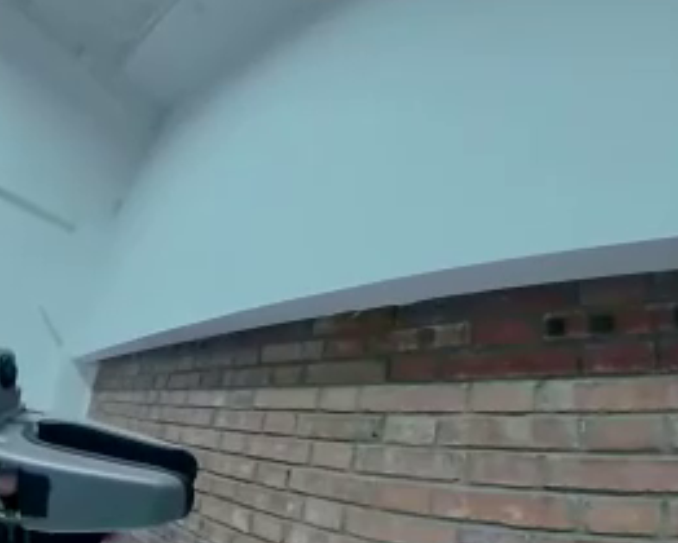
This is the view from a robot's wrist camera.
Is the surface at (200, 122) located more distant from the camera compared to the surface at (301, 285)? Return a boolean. true
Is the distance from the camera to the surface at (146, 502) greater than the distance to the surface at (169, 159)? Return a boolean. false
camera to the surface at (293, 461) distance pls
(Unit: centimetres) ~80.5 cm
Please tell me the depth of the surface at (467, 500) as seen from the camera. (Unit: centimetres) ~51.5 cm
